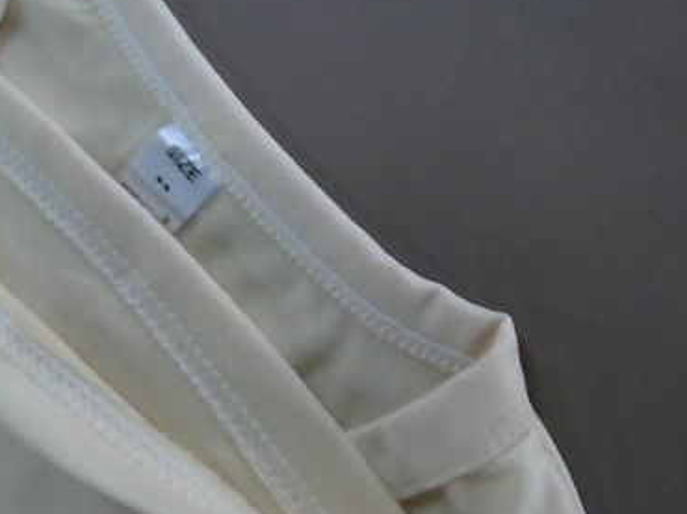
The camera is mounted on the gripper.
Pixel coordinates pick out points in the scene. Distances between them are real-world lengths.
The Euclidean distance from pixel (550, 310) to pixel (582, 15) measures 6 centimetres.
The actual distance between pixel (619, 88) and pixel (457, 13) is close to 4 centimetres.
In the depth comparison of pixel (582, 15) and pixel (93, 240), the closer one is pixel (582, 15).
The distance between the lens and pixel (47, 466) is 21 centimetres.
